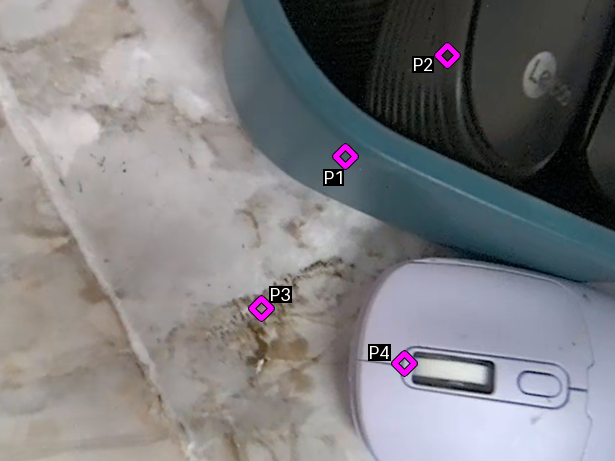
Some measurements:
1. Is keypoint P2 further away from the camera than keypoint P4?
No.
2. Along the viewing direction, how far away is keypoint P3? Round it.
Roughly 18 cm.
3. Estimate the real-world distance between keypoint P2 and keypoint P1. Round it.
Roughly 3 cm.
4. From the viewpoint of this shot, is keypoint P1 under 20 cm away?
Yes.
